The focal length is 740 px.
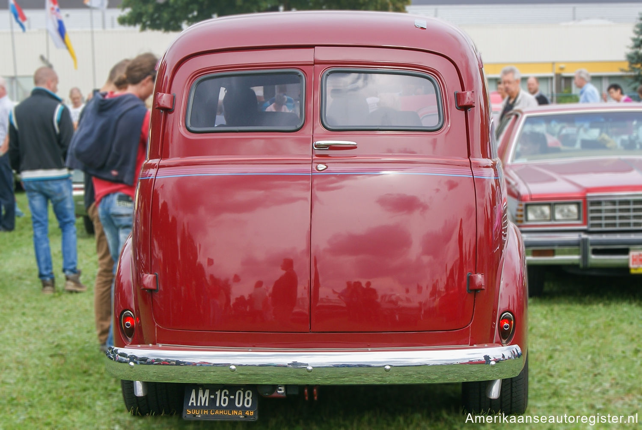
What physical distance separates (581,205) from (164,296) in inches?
162

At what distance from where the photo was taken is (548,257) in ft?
21.0

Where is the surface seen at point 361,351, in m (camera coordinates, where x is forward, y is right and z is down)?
(3.38, 0.19, 0.62)

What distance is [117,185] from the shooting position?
5.05 meters

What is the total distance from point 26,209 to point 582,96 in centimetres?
1054

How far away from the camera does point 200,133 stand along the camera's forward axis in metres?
3.81

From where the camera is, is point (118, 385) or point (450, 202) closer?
point (450, 202)

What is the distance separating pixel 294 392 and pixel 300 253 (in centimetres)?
69

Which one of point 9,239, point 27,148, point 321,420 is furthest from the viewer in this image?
point 9,239

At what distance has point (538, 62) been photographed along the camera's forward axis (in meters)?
41.4

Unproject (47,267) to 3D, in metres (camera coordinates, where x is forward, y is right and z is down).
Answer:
(7.77, -2.85, 0.55)

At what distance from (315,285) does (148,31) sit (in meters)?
37.7

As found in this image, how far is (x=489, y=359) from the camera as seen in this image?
335cm

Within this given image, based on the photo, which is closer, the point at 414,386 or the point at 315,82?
the point at 315,82

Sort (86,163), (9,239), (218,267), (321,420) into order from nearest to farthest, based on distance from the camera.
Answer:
(218,267) < (321,420) < (86,163) < (9,239)

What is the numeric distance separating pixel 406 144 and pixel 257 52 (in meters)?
0.91

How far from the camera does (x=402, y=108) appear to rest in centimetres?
380

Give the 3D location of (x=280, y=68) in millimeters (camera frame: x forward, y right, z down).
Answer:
(3799, -209, -745)

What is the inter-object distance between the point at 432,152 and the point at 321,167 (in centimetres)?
59

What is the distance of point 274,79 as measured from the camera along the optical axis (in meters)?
3.81

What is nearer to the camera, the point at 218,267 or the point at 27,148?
the point at 218,267

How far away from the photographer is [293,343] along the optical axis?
346 centimetres

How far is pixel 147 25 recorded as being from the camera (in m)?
29.3
